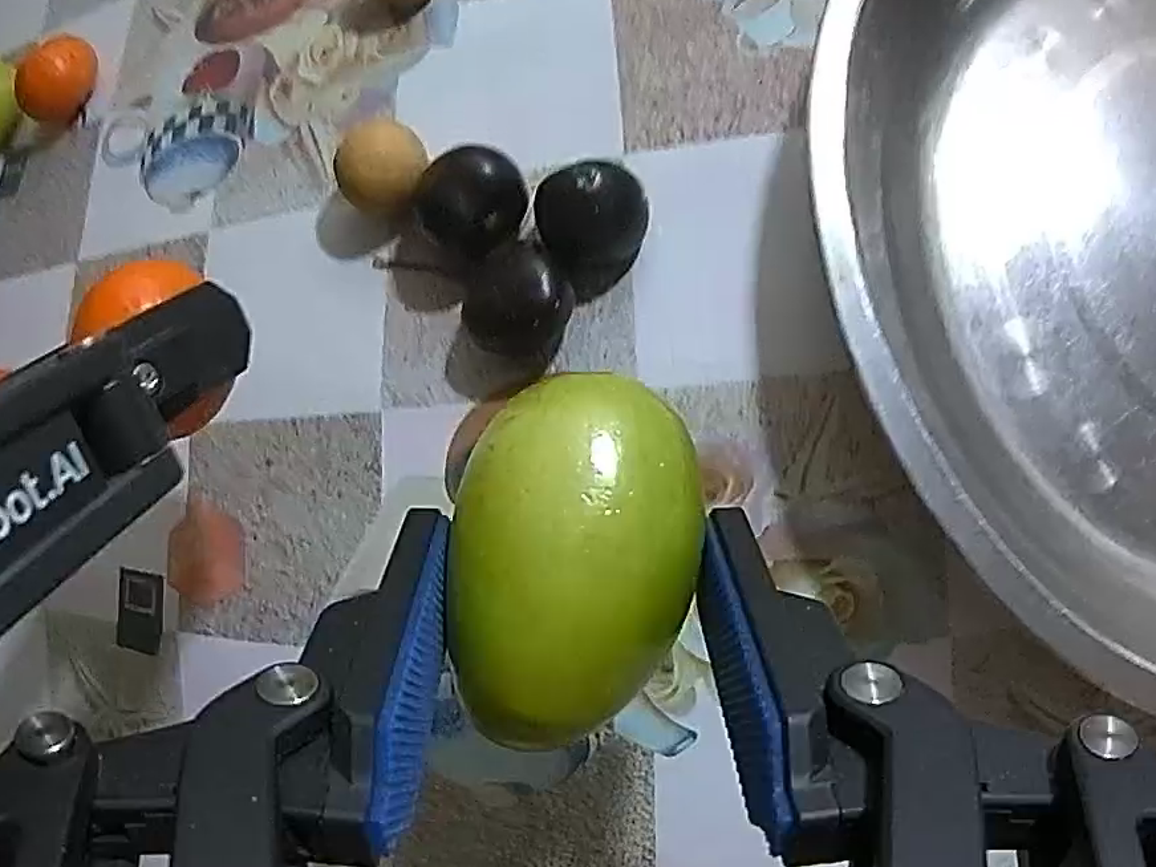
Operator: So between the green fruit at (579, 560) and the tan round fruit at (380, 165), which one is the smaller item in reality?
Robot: The tan round fruit
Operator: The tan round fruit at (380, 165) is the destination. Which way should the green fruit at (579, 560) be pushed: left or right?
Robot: Left
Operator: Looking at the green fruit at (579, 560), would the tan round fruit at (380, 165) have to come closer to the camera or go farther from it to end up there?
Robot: Closer
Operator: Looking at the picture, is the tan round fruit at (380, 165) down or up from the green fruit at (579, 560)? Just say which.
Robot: Up
